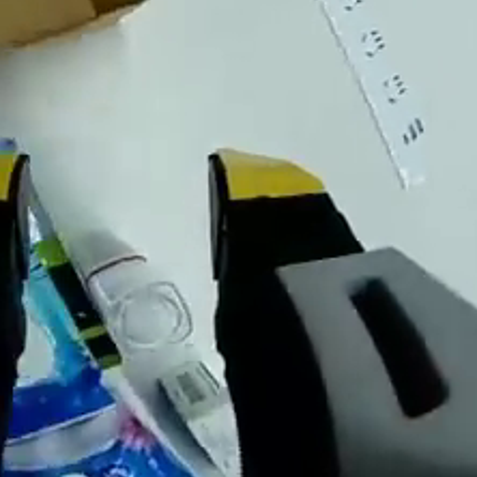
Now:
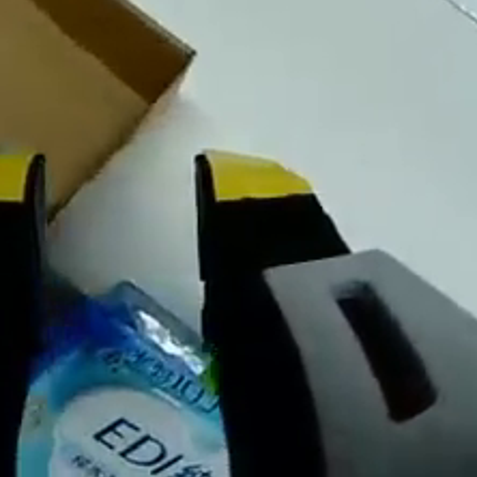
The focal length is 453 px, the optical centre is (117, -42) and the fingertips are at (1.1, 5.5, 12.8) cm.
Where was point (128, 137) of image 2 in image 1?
[67, 31]
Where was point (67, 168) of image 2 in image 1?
[9, 30]
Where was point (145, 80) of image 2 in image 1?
out of view
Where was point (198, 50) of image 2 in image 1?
out of view
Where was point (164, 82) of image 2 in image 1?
[114, 5]
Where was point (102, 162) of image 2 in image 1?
[38, 38]
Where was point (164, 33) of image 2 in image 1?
out of view
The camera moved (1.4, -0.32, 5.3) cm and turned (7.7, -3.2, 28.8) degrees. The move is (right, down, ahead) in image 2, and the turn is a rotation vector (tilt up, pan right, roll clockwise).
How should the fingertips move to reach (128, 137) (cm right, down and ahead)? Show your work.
In image 1: (67, 31)
Lens distortion: too large to triangulate
Depth by eye ≈ 17.8 cm
Right of the camera ≈ 0.4 cm
Down from the camera ≈ 7.5 cm
Offset = (right, down, depth) − fingertips = (0.4, 7.5, 17.8) − (1.1, 5.5, 12.8) = (-0.7, 2.0, 5.0) cm
Between the fingers? no
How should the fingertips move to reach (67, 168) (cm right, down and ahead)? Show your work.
In image 1: (9, 30)
Lens distortion: too large to triangulate
Depth by eye ≈ 17.4 cm
Right of the camera ≈ -2.1 cm
Down from the camera ≈ 8.8 cm
Offset = (right, down, depth) − fingertips = (-2.1, 8.8, 17.4) − (1.1, 5.5, 12.8) = (-3.2, 3.3, 4.6) cm
Between the fingers? no
